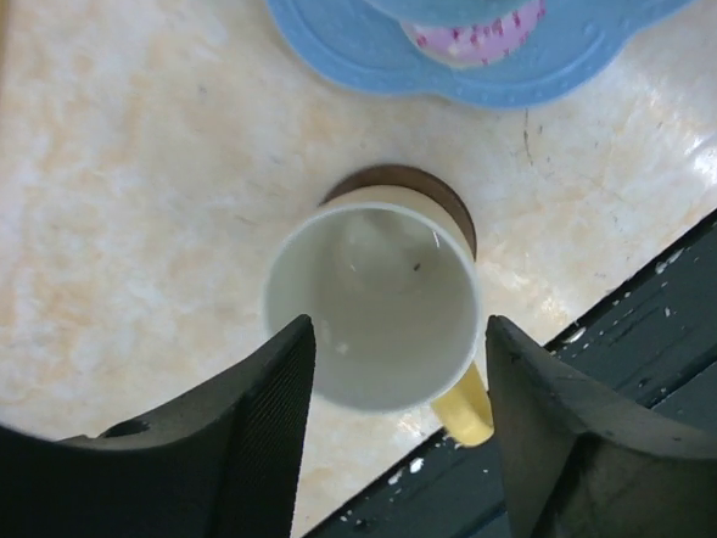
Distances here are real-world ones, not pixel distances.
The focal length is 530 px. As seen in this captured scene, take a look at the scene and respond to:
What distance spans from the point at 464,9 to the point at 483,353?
187mm

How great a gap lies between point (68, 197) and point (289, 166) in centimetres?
13.1

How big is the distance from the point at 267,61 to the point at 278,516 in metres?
0.232

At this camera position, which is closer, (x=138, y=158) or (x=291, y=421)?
(x=291, y=421)

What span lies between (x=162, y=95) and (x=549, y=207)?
0.706 feet

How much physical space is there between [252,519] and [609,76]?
25.5 centimetres

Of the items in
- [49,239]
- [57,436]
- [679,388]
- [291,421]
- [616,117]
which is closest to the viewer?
[291,421]

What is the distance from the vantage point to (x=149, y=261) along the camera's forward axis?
0.316 meters

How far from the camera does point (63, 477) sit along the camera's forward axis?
45mm

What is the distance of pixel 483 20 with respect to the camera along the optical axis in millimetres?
166

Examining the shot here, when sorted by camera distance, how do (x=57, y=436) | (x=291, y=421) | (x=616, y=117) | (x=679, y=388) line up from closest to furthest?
(x=291, y=421) < (x=616, y=117) < (x=679, y=388) < (x=57, y=436)

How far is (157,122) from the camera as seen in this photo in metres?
0.292

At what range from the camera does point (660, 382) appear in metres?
0.285

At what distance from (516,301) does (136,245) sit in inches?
8.66

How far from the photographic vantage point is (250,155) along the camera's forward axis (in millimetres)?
289

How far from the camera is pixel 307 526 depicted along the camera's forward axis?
352mm

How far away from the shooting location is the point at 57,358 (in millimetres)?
345

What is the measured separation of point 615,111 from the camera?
0.253 meters

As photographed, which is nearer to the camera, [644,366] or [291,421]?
[291,421]

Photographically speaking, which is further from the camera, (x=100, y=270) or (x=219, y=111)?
(x=100, y=270)

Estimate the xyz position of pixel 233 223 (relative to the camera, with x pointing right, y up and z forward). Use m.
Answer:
(-0.070, 0.026, 0.302)

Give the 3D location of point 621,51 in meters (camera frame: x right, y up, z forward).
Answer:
(0.129, 0.107, 0.245)

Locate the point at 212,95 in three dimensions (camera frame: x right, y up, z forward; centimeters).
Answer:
(-7.7, 9.2, 28.4)
